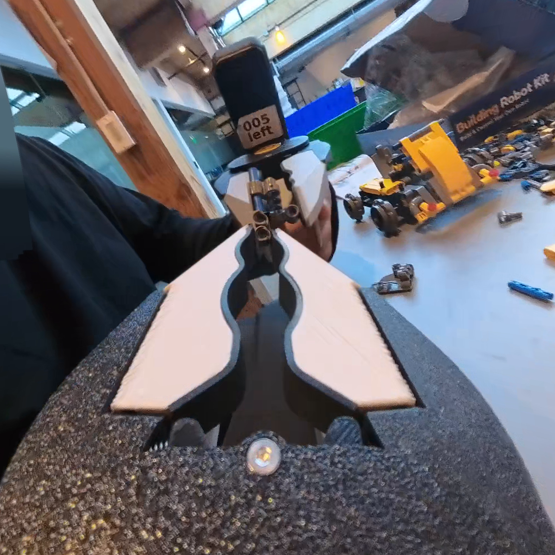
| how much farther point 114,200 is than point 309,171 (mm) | 219 |
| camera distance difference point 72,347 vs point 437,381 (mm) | 190 |
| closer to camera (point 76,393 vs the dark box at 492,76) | point 76,393 |
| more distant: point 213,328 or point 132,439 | point 213,328 |
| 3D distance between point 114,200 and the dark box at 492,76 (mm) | 557 |
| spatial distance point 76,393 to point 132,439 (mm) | 18 |
